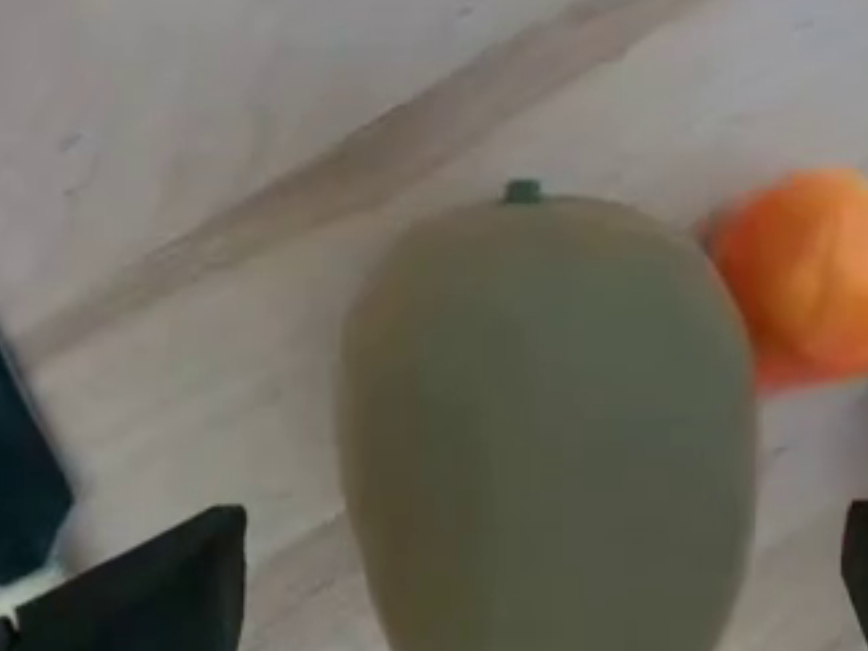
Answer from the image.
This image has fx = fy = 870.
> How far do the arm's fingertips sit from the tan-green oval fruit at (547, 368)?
29 mm.
